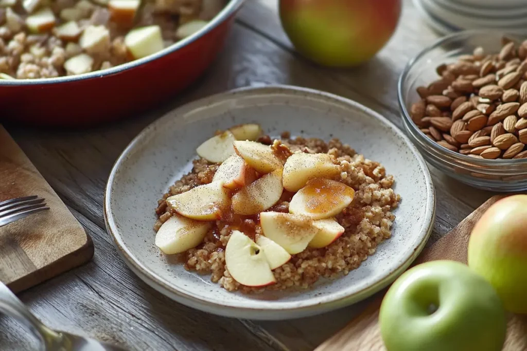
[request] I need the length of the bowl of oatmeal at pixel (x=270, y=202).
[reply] 22.3 cm
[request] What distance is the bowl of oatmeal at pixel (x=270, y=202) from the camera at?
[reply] 57.5 cm
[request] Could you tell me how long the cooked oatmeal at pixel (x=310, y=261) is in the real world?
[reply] 16.4 cm
